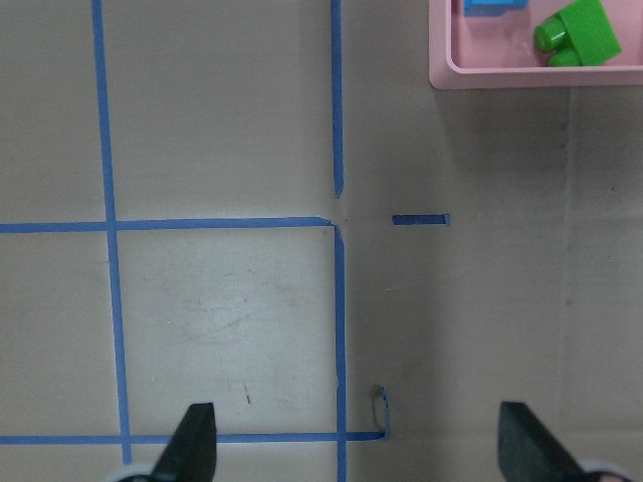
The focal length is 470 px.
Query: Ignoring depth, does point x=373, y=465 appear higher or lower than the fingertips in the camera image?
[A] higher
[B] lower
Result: [B] lower
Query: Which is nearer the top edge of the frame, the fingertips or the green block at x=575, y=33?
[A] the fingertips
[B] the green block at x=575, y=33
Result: [B] the green block at x=575, y=33
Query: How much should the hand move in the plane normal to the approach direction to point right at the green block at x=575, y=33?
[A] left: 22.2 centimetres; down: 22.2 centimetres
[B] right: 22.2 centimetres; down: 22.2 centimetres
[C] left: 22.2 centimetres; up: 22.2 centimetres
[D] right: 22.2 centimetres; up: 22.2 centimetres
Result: [D] right: 22.2 centimetres; up: 22.2 centimetres
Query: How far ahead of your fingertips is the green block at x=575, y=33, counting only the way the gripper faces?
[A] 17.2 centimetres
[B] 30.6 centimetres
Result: [B] 30.6 centimetres
